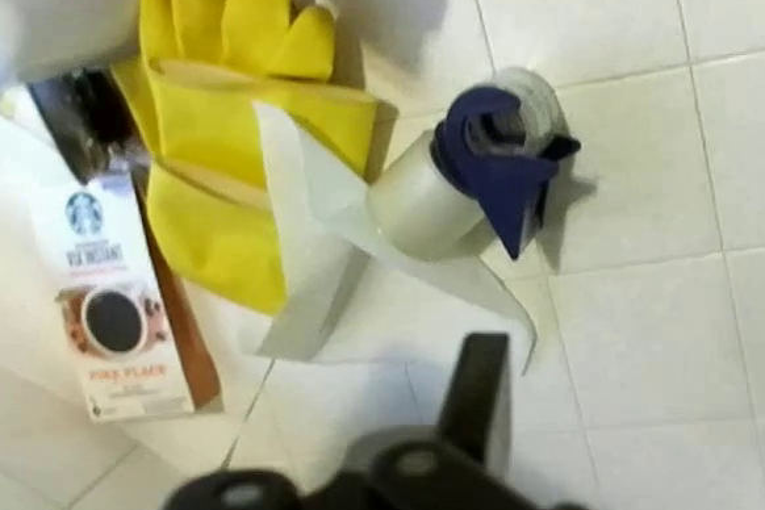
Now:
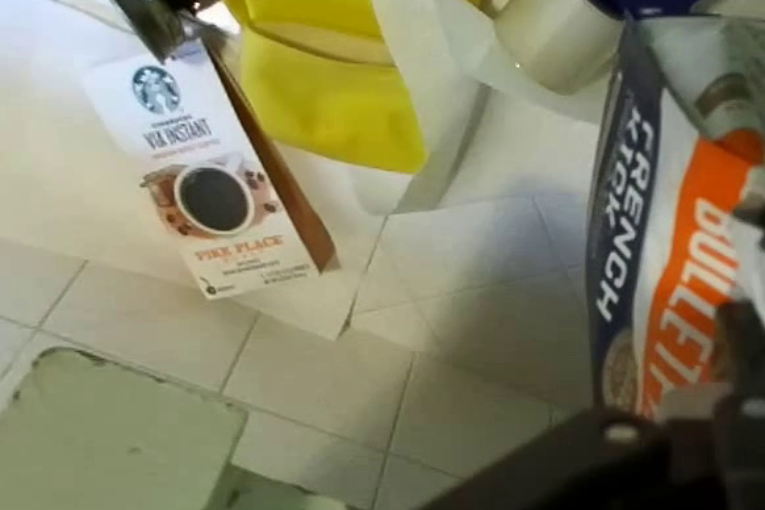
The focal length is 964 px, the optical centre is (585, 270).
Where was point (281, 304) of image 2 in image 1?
[162, 438]
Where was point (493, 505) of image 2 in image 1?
on the gripper
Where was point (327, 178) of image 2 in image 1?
[221, 317]
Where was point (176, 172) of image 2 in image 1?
[86, 292]
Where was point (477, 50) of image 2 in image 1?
[332, 207]
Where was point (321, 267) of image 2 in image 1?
[199, 404]
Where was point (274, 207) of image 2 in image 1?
[164, 336]
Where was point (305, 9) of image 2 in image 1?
[209, 155]
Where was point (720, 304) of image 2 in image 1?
moved
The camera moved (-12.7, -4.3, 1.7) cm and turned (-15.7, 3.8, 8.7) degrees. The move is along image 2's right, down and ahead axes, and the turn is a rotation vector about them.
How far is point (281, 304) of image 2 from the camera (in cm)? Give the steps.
Same point in image 1: (162, 438)
Lens distortion: small
Without the rotation = (162, 438) rotated by (15.7, -3.8, -8.7) degrees = (103, 242)
Shift in x = 103 - 281 = -178 px
Pixels from centre = 103 - 585 = -482 px
Depth = (focal length · move right - pixels from centre · move ahead) / shift = (964 · (-12.7) - (-482) · 1.7) / (-178) = (-12242.8 - (-819.4)) / (-178) = -11423.4 / (-178) = 64.2 cm
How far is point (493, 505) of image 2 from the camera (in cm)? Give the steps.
Same point in image 1: it moves with the camera, so can't triangulate
Estimated depth ≈ 10.6 cm
